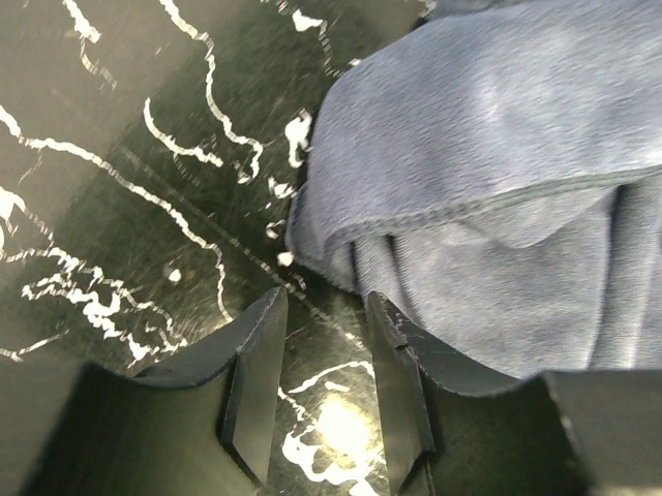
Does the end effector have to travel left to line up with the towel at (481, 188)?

nope

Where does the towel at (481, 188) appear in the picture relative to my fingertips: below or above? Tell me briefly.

In the picture, the towel at (481, 188) is above the fingertips.

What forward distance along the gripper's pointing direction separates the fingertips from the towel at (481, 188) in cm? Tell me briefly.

It's 1.4 cm.

